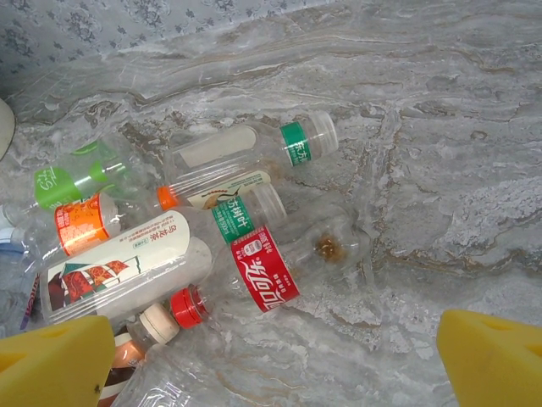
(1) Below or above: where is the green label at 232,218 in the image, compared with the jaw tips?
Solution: above
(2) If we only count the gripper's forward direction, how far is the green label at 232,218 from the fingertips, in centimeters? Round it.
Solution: ~17 cm
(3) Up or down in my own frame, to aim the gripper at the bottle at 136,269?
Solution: down
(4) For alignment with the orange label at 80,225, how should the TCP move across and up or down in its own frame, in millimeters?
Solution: left 176 mm, down 74 mm
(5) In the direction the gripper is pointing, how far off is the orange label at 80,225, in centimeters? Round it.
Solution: ~20 cm
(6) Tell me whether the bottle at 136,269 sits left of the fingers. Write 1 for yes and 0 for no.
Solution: 1
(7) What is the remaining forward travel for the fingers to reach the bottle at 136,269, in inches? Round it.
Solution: ~5 in
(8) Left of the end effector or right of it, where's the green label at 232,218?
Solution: left
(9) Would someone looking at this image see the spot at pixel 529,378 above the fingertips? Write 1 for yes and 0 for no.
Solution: 0
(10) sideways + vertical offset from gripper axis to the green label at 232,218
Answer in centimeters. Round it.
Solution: left 3 cm, down 6 cm
